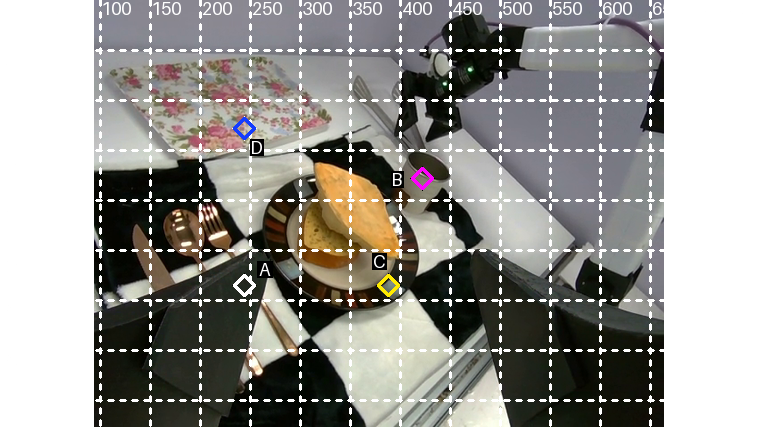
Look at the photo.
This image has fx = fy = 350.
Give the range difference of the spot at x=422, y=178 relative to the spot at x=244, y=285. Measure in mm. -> ~408 mm
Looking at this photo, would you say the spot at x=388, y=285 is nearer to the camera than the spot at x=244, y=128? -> yes
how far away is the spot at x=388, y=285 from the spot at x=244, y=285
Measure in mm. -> ~348 mm
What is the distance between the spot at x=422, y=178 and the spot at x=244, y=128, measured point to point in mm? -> ~299 mm
